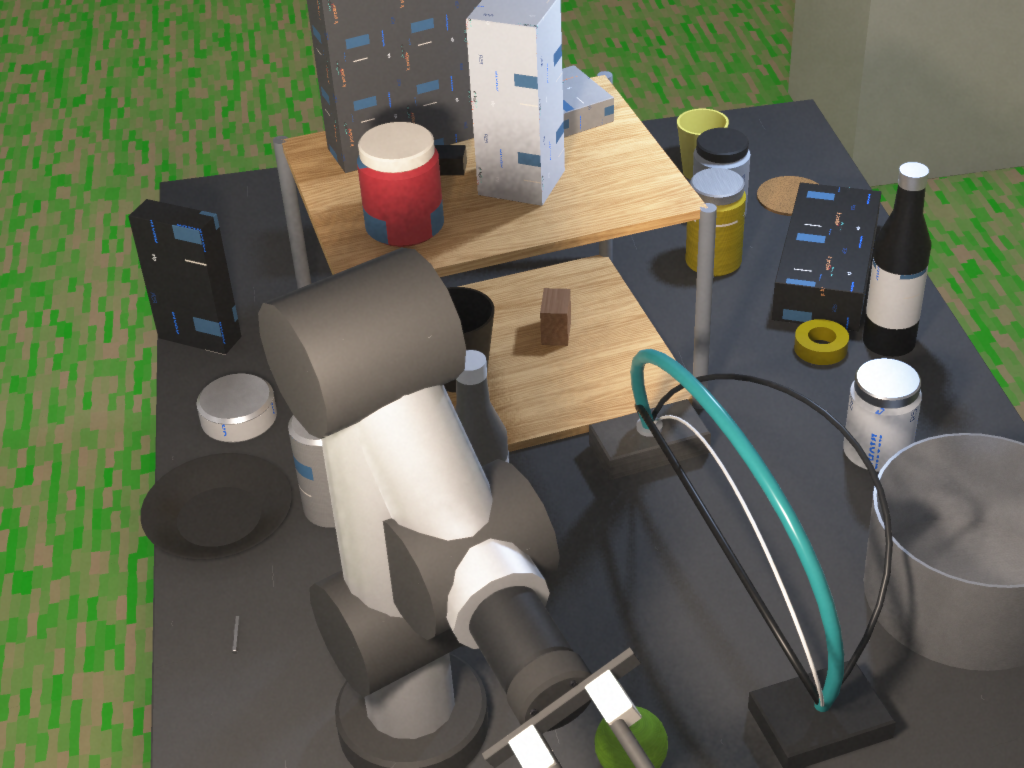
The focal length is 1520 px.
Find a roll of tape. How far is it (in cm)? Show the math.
Location: (821, 350)
Endpoints: (794, 342), (848, 342)
Size in pixels = 848 − 794 = 54 px
Actual size ≈ 6.1 cm
Depth = focal length × actual size ÷ size in pixels = 1520 × 6.1 ÷ 54 = 171.7 cm
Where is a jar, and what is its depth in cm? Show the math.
Location: (882, 410)
Endpoints: (848, 409), (917, 420)
Size in pixels = √((917 − 848)² + (420 − 409)²) = 70 px
Actual size ≈ 7.0 cm
Depth = focal length × actual size ÷ size in pixels = 1520 × 7.0 ÷ 70 = 152.0 cm
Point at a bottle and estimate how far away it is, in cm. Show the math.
Location: (899, 269)
Endpoints: (874, 255), (928, 263)
Size in pixels = √((928 − 874)² + (263 − 255)²) = 55 px
Actual size ≈ 5.9 cm
Depth = focal length × actual size ÷ size in pixels = 1520 × 5.9 ÷ 55 = 163.1 cm
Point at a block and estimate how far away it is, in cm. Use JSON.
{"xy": [452, 159], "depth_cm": 157.6}
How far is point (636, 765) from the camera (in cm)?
101.7
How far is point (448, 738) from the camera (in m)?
1.315
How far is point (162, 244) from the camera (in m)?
1.717
